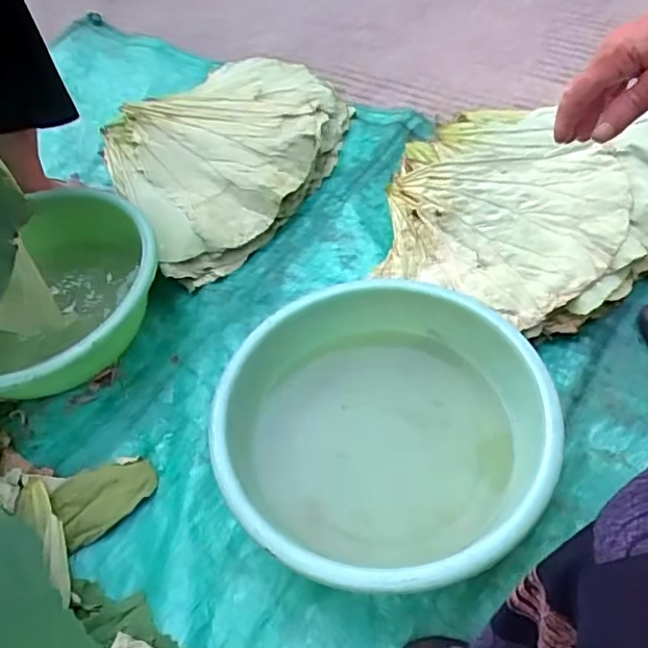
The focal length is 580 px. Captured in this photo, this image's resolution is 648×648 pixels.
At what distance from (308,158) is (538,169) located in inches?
14.04

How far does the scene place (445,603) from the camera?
560mm

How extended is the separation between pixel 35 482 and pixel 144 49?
41.02 inches

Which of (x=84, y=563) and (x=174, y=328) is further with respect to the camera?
(x=174, y=328)

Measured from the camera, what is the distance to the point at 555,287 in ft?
2.408

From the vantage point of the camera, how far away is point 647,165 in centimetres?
84.8

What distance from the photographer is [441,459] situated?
0.654 metres

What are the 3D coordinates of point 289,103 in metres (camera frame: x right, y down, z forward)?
(-0.062, -0.392, 1.037)

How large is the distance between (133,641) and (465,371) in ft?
1.497

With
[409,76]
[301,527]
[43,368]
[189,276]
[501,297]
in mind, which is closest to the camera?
[301,527]

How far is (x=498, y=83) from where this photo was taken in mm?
1154

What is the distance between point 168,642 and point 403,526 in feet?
0.829

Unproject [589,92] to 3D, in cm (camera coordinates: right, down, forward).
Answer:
(19.6, -17.1, 43.1)

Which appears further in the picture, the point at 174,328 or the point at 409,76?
the point at 409,76

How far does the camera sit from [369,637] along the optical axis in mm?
548

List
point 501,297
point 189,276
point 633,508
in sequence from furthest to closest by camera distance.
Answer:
point 189,276 → point 501,297 → point 633,508

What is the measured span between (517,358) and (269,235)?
1.461ft

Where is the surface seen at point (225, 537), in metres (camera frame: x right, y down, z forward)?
(-0.105, 0.227, 0.620)

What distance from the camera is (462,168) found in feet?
2.818

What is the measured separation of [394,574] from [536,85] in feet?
3.213

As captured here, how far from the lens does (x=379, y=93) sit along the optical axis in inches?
46.23

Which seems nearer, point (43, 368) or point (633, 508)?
point (633, 508)

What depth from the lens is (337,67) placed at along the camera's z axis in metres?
1.259
